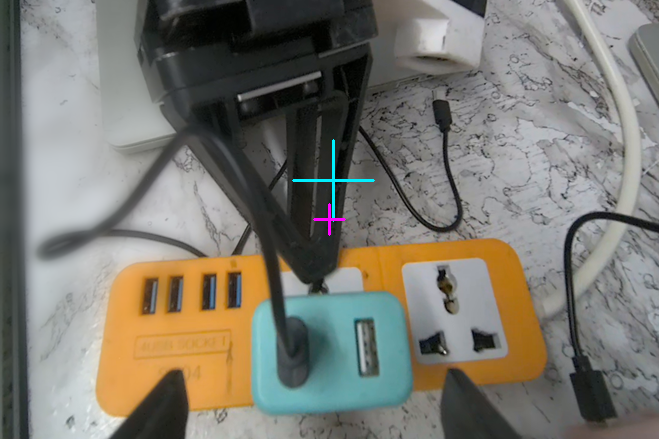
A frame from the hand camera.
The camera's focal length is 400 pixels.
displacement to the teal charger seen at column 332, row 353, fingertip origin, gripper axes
0.3 cm to the right, 0.5 cm up, 0.8 cm forward
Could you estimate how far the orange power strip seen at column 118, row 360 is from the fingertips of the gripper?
8.3 cm
